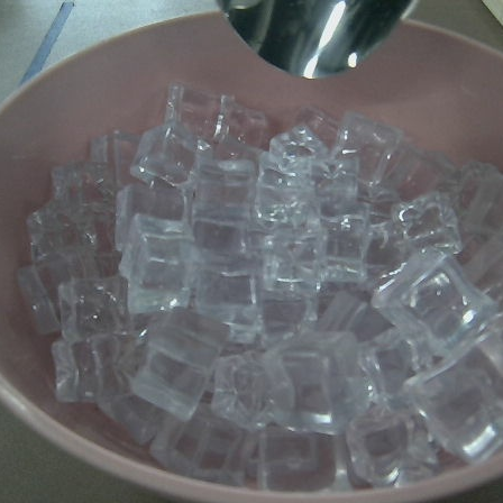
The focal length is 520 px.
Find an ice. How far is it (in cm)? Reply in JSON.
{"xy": [429, 300], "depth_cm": 16.0}
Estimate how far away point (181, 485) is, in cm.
9.9
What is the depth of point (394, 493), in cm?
9.8
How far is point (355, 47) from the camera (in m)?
0.187
